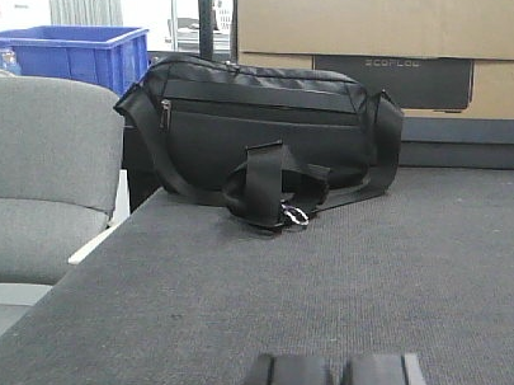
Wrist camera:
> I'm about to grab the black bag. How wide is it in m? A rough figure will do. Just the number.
0.32
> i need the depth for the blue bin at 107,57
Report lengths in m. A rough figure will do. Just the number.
1.42
